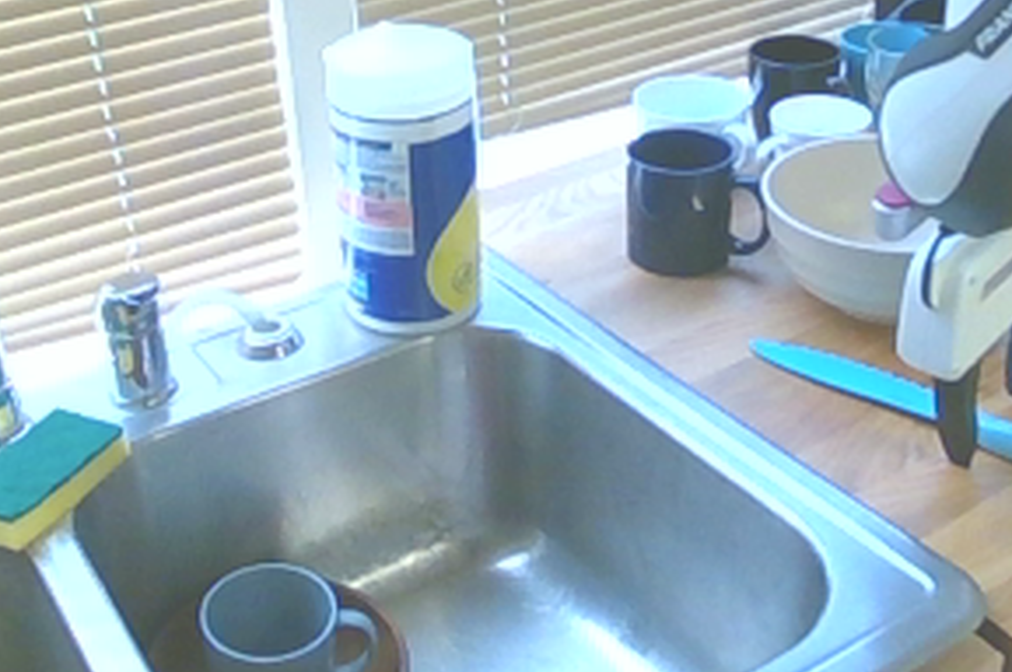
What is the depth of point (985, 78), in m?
0.617
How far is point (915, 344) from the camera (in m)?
0.781
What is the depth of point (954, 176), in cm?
64.3
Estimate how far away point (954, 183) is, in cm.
64.5
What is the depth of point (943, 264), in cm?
76.2
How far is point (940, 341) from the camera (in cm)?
76.9
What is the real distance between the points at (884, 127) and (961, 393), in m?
0.230
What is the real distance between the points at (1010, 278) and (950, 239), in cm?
6.5
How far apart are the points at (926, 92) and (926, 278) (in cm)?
14.8
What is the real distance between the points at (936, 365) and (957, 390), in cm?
6.1
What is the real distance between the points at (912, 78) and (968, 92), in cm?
3.9
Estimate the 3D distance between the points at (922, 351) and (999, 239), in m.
0.076
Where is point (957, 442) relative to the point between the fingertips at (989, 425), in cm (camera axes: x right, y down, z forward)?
-3.5, 0.2, -4.1
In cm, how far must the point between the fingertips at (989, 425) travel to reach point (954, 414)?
7.0
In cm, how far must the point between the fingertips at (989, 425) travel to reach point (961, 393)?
8.6
